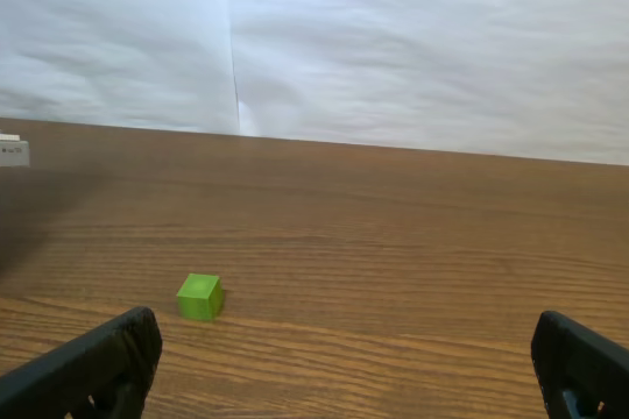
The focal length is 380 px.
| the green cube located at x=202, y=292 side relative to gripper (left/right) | left |
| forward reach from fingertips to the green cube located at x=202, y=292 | 16.1 cm |
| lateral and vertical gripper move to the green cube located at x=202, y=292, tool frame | left: 11.6 cm and down: 12.5 cm |
